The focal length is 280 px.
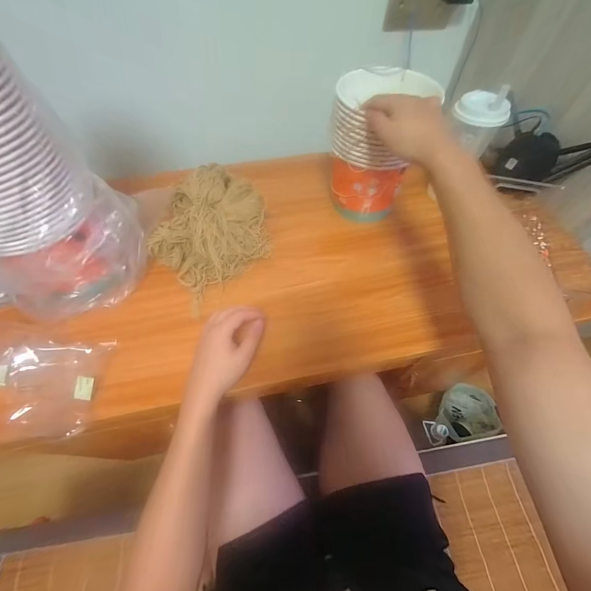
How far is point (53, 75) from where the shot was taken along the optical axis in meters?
0.47

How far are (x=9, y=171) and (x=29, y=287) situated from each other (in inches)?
7.49

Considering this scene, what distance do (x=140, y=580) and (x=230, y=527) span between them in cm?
22.9

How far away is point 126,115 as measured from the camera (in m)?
0.58

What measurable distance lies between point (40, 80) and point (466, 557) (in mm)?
1173

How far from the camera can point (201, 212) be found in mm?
478

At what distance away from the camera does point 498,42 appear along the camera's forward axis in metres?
0.63

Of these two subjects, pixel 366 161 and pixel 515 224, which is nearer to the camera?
pixel 515 224

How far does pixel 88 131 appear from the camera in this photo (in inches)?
21.48

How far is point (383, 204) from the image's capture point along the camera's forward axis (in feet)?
1.79

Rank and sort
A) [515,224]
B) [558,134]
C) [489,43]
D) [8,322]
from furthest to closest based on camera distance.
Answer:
[489,43]
[558,134]
[8,322]
[515,224]

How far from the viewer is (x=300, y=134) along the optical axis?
0.74 meters

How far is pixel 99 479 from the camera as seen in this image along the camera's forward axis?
87.1cm

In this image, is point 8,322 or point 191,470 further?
point 8,322

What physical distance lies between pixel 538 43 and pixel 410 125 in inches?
19.38

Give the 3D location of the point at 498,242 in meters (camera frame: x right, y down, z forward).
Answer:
(0.213, -0.056, 0.291)

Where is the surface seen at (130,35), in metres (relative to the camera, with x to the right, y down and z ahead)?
(-0.317, -0.499, 0.534)

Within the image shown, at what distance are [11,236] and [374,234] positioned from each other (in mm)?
549

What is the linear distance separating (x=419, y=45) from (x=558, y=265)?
634 mm

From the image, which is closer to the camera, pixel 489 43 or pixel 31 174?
pixel 31 174

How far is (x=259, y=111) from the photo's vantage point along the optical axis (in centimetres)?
71.3

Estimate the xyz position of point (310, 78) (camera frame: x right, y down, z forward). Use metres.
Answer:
(0.038, -0.536, 0.687)

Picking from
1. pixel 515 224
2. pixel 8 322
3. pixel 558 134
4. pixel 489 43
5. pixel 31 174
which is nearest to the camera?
pixel 515 224
